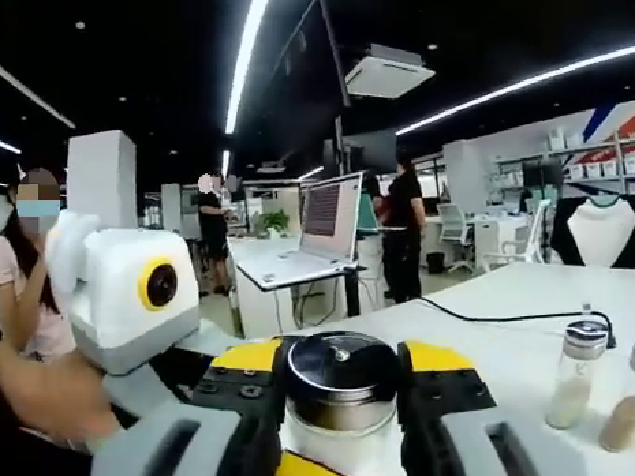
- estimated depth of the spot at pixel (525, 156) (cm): 424
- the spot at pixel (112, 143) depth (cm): 382
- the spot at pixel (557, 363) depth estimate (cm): 30
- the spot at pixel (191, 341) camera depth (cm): 15
